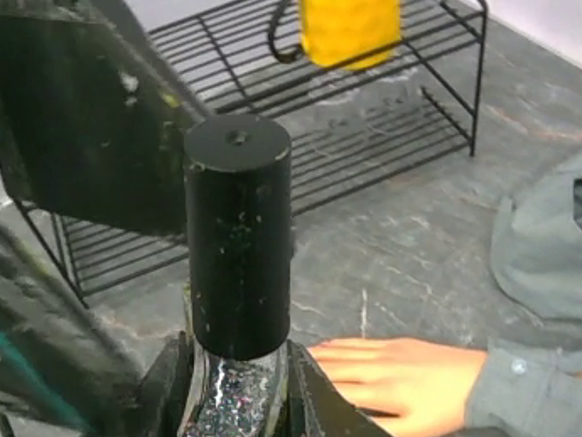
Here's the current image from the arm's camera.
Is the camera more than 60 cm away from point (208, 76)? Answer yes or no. yes
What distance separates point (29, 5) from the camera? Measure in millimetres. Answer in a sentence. From where the picture was taken, point (29, 5) is about 124 mm away.
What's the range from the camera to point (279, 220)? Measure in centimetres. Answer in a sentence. The z-distance from the camera to point (279, 220) is 8.9 cm.
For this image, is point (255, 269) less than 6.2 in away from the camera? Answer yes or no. yes
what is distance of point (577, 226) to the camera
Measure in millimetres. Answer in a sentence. Point (577, 226) sits 511 mm from the camera.
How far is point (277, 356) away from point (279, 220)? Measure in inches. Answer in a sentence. Point (277, 356) and point (279, 220) sit about 1.1 in from each other.
